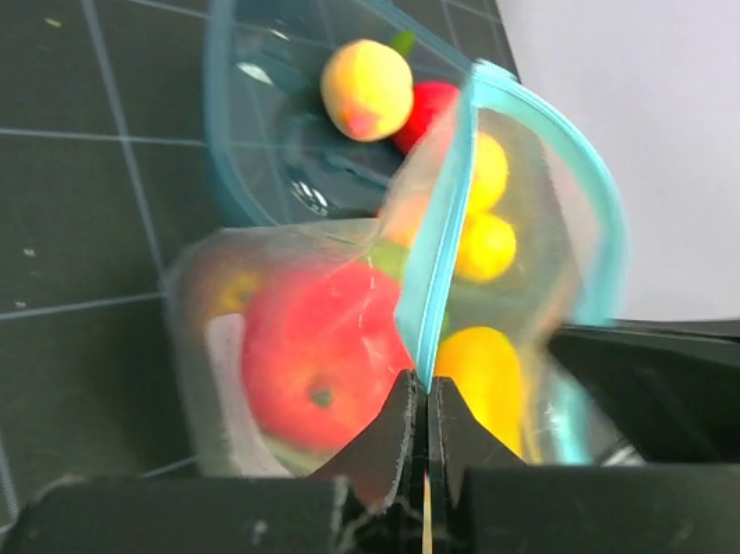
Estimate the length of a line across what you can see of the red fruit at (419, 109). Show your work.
Physical size ≈ 7.3 cm
Edges: (393, 139), (444, 82)
Size in the image = √((444 - 393)² + (139 - 82)²) = 76 px
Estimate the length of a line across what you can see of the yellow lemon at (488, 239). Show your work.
Physical size ≈ 2.8 cm
Edges: (481, 281), (493, 214)
Size in the image = √((493 - 481)² + (281 - 214)²) = 68 px
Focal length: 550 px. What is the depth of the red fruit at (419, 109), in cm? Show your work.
Distance = focal length × physical size / size in the image = 550 × 7.3 / 76 = 52.8 cm
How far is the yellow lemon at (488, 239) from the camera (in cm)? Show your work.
Distance = focal length × physical size / size in the image = 550 × 2.8 / 68 = 22.6 cm
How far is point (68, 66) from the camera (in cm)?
34.3
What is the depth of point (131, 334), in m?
0.335
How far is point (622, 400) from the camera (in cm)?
21.2
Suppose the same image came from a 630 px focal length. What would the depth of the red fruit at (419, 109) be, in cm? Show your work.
Distance = focal length × physical size / size in the image = 630 × 7.3 / 76 = 60.5 cm
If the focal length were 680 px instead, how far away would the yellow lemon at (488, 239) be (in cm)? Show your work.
Distance = focal length × physical size / size in the image = 680 × 2.8 / 68 = 28.0 cm
